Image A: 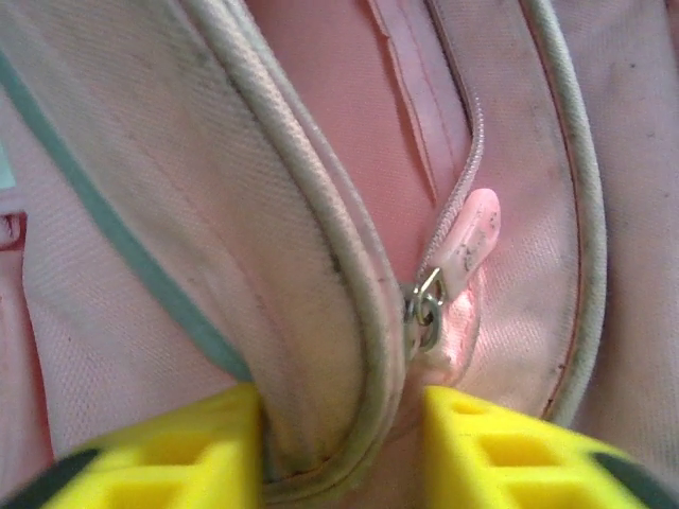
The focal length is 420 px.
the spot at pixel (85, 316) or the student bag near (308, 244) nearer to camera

student bag near (308, 244)

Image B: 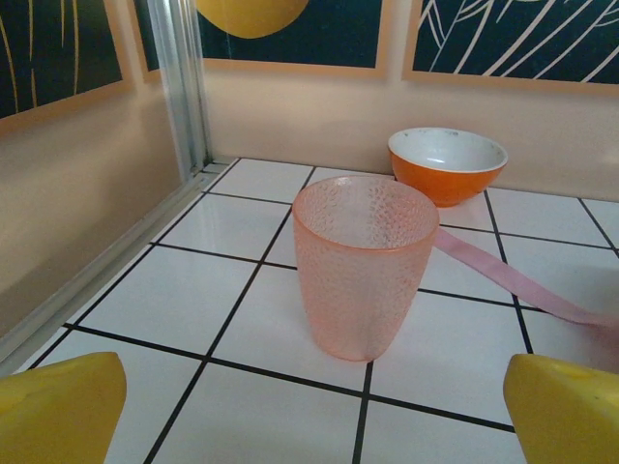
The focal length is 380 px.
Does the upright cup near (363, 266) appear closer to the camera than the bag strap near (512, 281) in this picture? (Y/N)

Y

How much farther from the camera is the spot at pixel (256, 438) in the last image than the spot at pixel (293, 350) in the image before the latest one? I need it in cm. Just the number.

11.5

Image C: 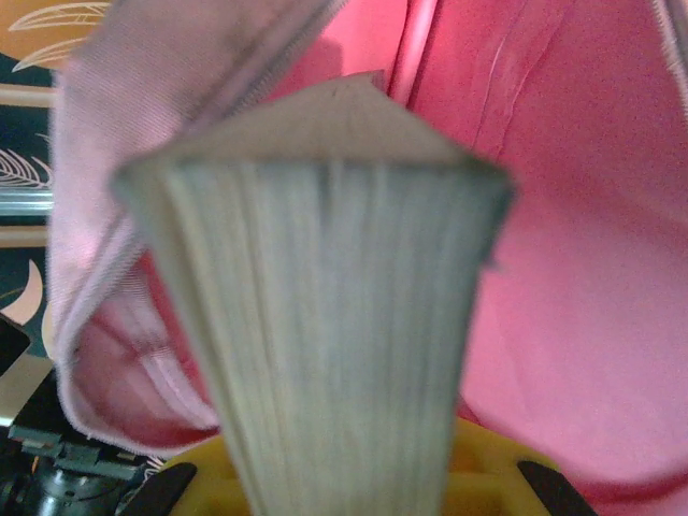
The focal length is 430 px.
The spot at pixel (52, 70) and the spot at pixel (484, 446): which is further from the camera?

spot at pixel (52, 70)

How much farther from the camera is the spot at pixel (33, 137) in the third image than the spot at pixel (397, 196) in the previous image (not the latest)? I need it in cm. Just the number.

47.2

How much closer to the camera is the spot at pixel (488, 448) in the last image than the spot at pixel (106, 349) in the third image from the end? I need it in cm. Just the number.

3.2

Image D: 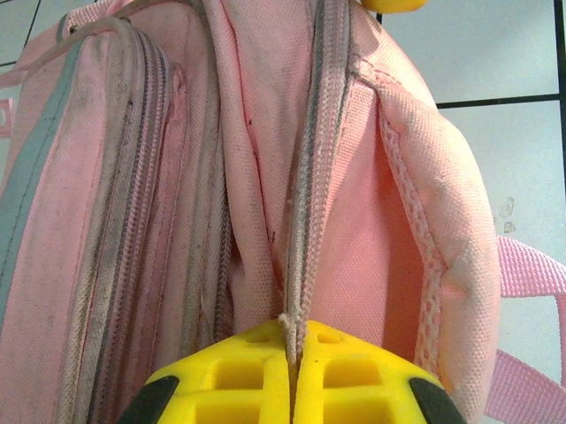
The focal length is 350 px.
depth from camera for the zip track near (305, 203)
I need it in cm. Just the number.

8.5

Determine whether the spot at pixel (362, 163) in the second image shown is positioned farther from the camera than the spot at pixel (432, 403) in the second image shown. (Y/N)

Y

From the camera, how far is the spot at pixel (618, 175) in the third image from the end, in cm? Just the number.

43.0

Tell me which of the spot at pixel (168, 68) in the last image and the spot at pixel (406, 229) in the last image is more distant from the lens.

spot at pixel (168, 68) in the last image

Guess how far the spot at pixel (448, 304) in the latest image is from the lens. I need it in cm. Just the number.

8.6

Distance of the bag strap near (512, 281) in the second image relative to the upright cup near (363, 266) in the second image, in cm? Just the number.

18.7

